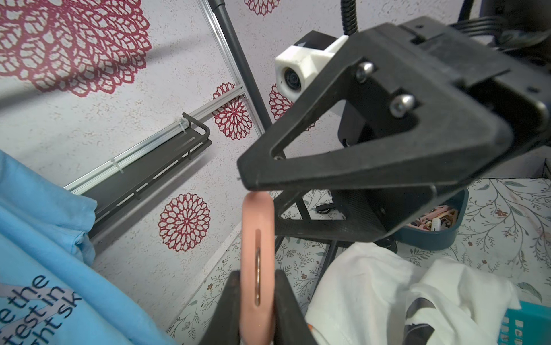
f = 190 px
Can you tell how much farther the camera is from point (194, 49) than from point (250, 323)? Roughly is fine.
0.58 m

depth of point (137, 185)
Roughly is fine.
0.42 m

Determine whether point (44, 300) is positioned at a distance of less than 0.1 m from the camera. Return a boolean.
false

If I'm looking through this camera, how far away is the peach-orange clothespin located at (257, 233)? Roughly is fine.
0.08 m

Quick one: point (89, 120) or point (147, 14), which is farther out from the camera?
point (147, 14)

